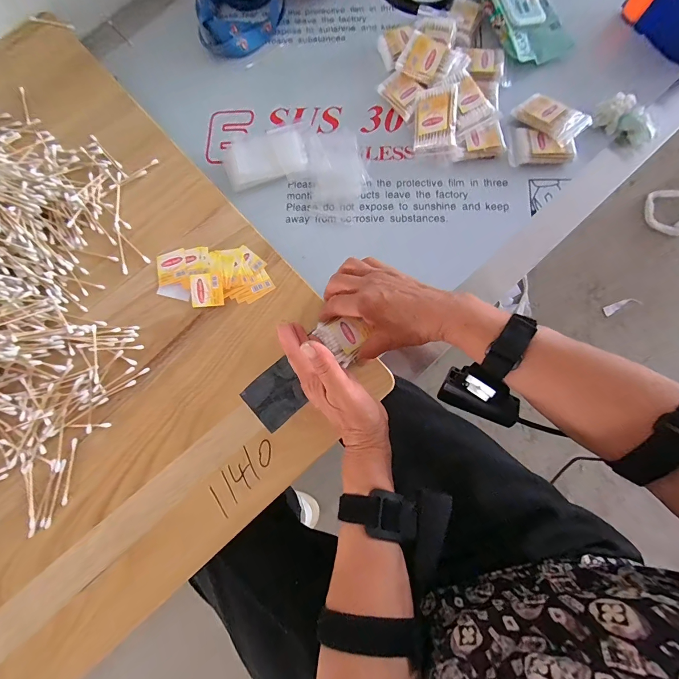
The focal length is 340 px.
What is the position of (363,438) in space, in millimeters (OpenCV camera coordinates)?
(22, 88, 301)

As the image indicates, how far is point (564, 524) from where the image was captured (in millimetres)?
320

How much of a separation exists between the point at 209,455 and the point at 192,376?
0.093 m

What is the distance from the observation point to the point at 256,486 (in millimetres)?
367

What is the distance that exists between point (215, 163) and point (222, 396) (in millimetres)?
356

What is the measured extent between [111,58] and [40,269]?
409 mm

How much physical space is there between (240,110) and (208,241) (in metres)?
0.253

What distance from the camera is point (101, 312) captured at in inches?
16.33

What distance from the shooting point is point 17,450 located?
38.2 centimetres

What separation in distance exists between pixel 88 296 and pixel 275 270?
23.5cm

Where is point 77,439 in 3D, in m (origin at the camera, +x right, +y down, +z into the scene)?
(-0.299, 0.114, 0.385)

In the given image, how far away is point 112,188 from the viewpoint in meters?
0.443

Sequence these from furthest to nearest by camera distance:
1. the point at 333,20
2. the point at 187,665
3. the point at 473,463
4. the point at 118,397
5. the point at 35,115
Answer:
the point at 187,665 → the point at 333,20 → the point at 35,115 → the point at 118,397 → the point at 473,463

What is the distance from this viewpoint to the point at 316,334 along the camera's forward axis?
39.0 cm

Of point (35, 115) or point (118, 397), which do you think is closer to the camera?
point (118, 397)

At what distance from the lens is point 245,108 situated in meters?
0.532

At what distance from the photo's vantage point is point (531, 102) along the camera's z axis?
48.0 cm

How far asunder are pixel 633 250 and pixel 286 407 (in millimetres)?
1062

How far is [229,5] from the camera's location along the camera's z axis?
1.849 feet

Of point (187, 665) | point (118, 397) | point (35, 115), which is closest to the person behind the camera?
point (118, 397)

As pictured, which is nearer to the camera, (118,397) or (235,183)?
(118,397)

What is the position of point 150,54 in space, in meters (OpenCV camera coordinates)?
(-0.314, -0.472, 0.559)

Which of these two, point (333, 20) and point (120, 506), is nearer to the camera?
point (120, 506)
